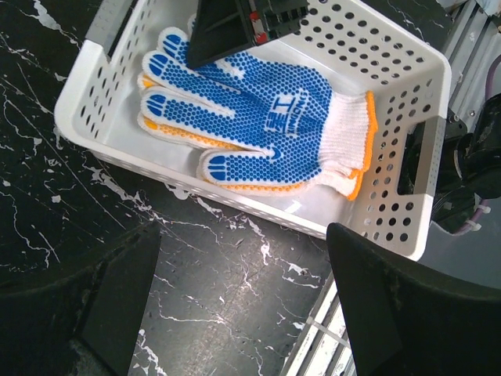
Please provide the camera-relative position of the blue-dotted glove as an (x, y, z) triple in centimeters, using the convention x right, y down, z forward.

(6.0, -5.5, 29.4)

